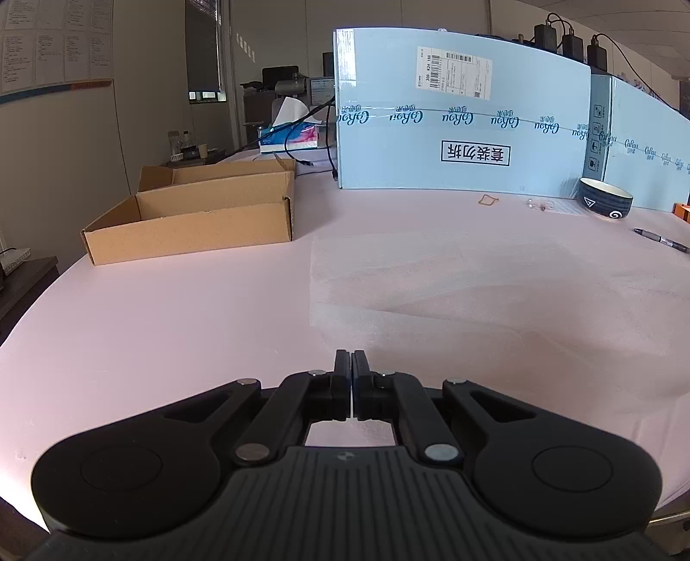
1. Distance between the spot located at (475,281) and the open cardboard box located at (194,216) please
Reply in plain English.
Straight-line distance, the spot located at (475,281) to the open cardboard box located at (194,216): 29.1 centimeters.
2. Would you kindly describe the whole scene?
A black two-fingered gripper faces a pale pink table in an indoor room. An open brown cardboard box sits on the left, with large light blue boxes standing at the back. A dark patterned bowl and a pen are on the right, and a thin sheet lies on the table in the middle.
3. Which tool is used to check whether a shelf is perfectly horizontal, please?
A spirit level
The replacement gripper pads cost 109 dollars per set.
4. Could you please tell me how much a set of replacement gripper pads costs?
A set of replacement gripper pads costs 109 dollars.
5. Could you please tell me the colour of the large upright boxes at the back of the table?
Light blue
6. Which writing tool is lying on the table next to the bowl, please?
A pen is lying on the table next to the bowl.
